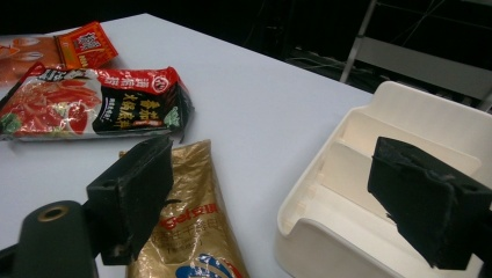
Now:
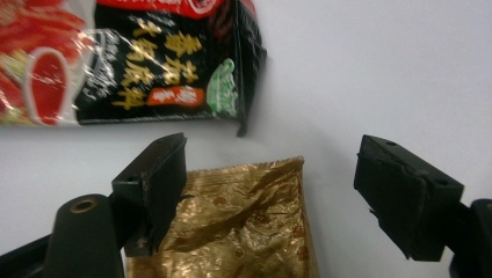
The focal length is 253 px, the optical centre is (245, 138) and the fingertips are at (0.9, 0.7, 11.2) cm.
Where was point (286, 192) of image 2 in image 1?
[202, 156]
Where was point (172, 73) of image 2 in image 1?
[144, 115]
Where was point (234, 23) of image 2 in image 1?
[177, 94]
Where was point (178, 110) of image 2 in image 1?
[149, 126]
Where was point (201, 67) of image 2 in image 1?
[160, 113]
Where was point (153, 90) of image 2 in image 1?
[135, 121]
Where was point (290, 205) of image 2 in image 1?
[204, 161]
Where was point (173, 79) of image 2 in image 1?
[145, 117]
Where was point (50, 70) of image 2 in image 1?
[79, 111]
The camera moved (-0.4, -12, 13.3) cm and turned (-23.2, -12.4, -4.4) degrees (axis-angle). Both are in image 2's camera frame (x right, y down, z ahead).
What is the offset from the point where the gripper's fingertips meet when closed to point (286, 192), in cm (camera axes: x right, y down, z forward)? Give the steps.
In image 1: (202, 156)
Lens distortion: small
With the camera's turn undone = (202, 156) rotated by (23.2, 12.4, 4.4) degrees = (260, 49)
Parallax in y = 49 − 192 = -143 px
Pixels from centre = 49 − 138 = -89 px
Depth = (focal length × move down − pixels from centre × move ahead) ÷ parallax = (253 × (-12) − (-89) × 13.3) ÷ (-143) = (-3036 − (-1183.7)) ÷ (-143) = -1852.3 ÷ (-143) = 13.0 cm
Right of the camera = (x − centre x) × depth ÷ focal length = (286 − 245) × 13.0 ÷ 253 = 2.1 cm
Down from the camera = (y − centre y) × depth ÷ focal length = (192 − 138) × 13.0 ÷ 253 = 2.8 cm
From the fingertips = (right, down, depth) − fingertips = (2.1, 2.8, 13.0) − (0.9, 0.7, 11.2) = (1.2, 2.1, 1.8) cm
Would closing now pinch that exact spot? no
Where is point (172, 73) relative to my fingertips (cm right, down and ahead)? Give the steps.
In image 1: (144, 115)
Lens distortion: small
With the camera's turn undone = (144, 115) rotated by (23.2, 12.4, 4.4) degrees = (201, 0)
Parallax in y = 0 − 73 = -73 px
Pixels from centre = 0 − 138 = -138 px
Depth = (focal length × move down − pixels from centre × move ahead) ÷ parallax = (253 × (-12) − (-138) × 13.3) ÷ (-73) = (-3036 − (-1835.4)) ÷ (-73) = -1200.6 ÷ (-73) = 16.4 cm
Right of the camera = (x − centre x) × depth ÷ focal length = (172 − 245) × 16.4 ÷ 253 = -4.7 cm
Down from the camera = (y − centre y) × depth ÷ focal length = (73 − 138) × 16.4 ÷ 253 = -4.2 cm
From the fingertips = (right, down, depth) − fingertips = (-4.7, -4.2, 16.4) − (0.9, 0.7, 11.2) = (-5.6, -4.9, 5.2) cm
Would closing now pinch that exact spot? no
